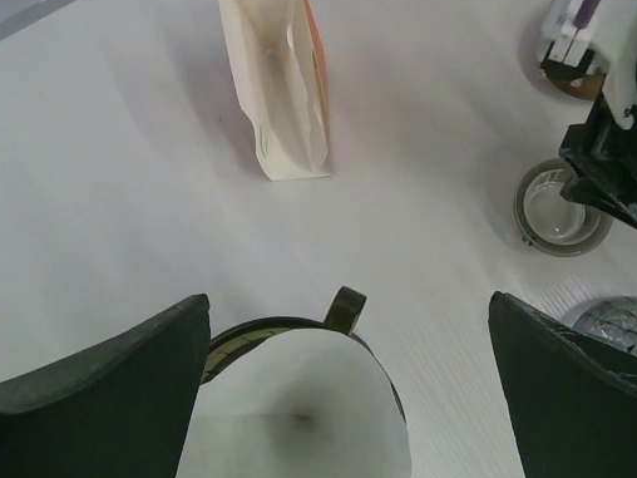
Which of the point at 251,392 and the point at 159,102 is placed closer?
the point at 251,392

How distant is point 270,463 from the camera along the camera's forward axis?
220 millimetres

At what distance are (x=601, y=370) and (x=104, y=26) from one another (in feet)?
1.708

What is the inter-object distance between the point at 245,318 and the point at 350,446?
9.02 inches

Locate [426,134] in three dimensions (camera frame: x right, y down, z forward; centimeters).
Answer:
(9.6, -9.2, 43.0)

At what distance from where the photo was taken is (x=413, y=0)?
452mm

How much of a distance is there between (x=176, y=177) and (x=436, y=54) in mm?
261

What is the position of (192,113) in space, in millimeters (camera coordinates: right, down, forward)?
(-114, -114, 456)

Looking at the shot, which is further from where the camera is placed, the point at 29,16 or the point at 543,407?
the point at 29,16

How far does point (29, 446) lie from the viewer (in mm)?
70

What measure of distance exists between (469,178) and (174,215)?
0.856 feet

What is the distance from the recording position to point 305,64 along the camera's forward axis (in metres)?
0.352

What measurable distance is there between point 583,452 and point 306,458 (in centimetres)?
15.6

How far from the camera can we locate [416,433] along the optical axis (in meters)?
0.392

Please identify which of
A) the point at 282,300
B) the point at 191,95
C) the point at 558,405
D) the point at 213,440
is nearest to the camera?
the point at 558,405

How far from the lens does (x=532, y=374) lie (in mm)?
110

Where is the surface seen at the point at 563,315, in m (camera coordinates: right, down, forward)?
(0.205, 0.064, 0.394)

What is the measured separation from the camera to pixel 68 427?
0.258 feet

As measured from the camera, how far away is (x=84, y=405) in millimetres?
83

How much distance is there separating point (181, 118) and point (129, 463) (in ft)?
1.309

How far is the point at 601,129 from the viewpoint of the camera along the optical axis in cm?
27.8

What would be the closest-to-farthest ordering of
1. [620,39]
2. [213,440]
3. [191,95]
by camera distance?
[213,440], [620,39], [191,95]

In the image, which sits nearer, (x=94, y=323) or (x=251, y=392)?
(x=251, y=392)
